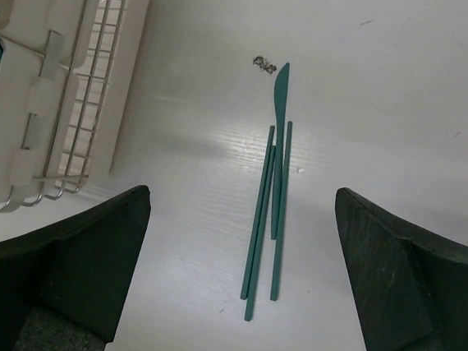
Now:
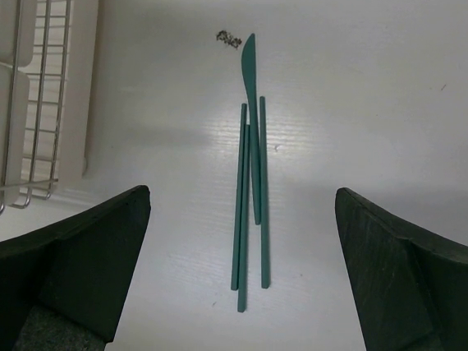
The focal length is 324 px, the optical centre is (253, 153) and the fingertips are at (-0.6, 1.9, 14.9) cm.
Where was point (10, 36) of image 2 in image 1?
[72, 39]
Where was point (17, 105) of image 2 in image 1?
[66, 103]
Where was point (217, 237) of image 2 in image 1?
[232, 247]
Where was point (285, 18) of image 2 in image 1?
[319, 53]
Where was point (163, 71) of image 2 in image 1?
[198, 86]
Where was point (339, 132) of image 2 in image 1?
[358, 163]
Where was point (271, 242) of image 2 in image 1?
[284, 257]
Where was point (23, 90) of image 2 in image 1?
[73, 89]
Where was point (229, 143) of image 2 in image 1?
[254, 160]
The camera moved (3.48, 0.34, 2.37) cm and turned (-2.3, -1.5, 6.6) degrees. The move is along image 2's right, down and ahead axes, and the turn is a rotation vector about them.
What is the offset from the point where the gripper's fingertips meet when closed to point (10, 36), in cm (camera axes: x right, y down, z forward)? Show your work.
In image 1: (72, 39)
Lens distortion: small
Corrected for the turn = (72, 39) rotated by (2.3, 1.5, -6.6) degrees = (68, 47)
Shift in x = 68 - 10 = 58 px
Pixels from centre = 68 - 253 = -185 px
Depth = (focal length × move right - pixels from centre × move ahead) / shift = (324 × 3.48 - (-185) × 2.37) / 58 = (1127.52 - (-438.45)) / 58 = 1565.97 / 58 = 27.0 cm
Right of the camera ≈ -20.6 cm
Down from the camera ≈ -9.9 cm
Offset = (right, down, depth) - fingertips = (-20.6, -9.9, 27.0) - (-0.6, 1.9, 14.9) = (-20.0, -11.8, 12.1) cm
Between the fingers? no
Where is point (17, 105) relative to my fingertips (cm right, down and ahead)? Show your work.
In image 1: (66, 103)
Lens distortion: small
Corrected for the turn = (66, 103) rotated by (2.3, 1.5, -6.6) degrees = (71, 112)
Shift in x = 71 - 17 = 54 px
Pixels from centre = 71 - 253 = -182 px
Depth = (focal length × move right - pixels from centre × move ahead) / shift = (324 × 3.48 - (-182) × 2.37) / 54 = (1127.52 - (-431.34)) / 54 = 1558.86 / 54 = 28.9 cm
Right of the camera ≈ -21.4 cm
Down from the camera ≈ -4.3 cm
Offset = (right, down, depth) - fingertips = (-21.4, -4.3, 28.9) - (-0.6, 1.9, 14.9) = (-20.8, -6.2, 14.0) cm
Between the fingers? no
